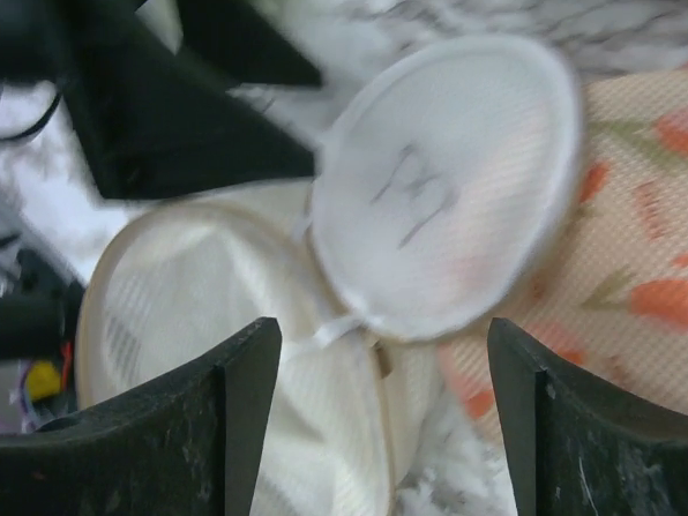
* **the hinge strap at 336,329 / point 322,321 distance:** 0.8 centimeters
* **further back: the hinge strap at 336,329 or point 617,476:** the hinge strap at 336,329
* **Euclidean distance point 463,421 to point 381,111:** 17.4 centimeters
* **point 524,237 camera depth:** 19.1 centimeters
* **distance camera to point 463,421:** 25.8 centimeters
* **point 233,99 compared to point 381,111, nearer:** point 233,99
